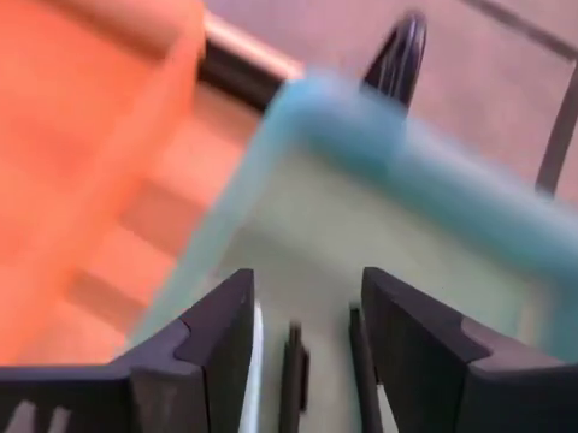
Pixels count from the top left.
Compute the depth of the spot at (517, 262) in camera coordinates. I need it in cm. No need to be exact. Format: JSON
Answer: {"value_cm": 23}
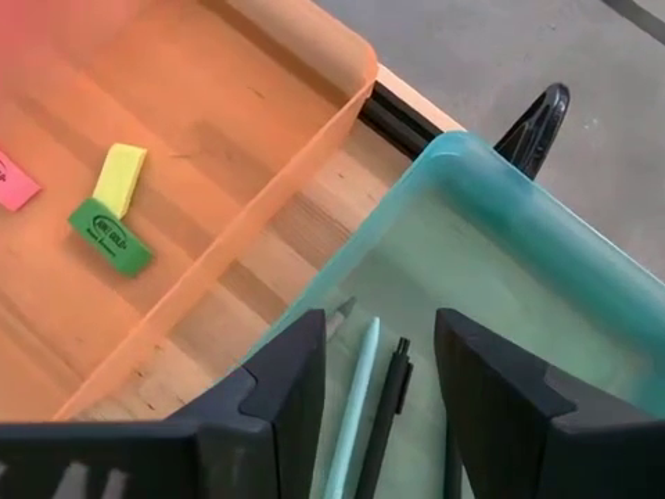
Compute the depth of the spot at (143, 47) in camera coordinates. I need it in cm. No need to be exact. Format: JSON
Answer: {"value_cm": 31}
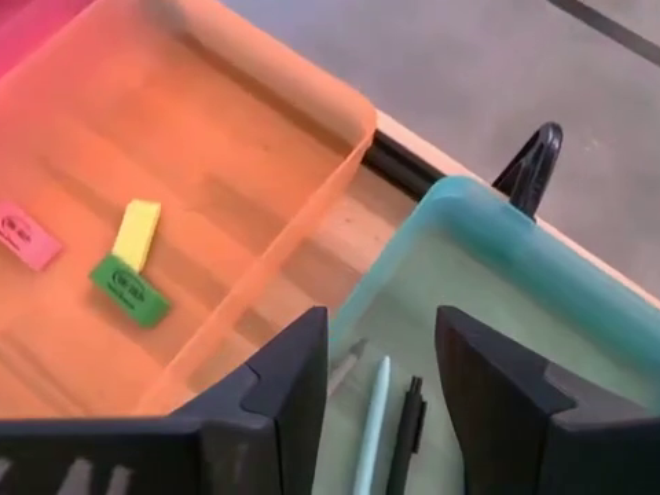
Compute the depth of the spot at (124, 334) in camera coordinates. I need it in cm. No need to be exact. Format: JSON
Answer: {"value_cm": 28}
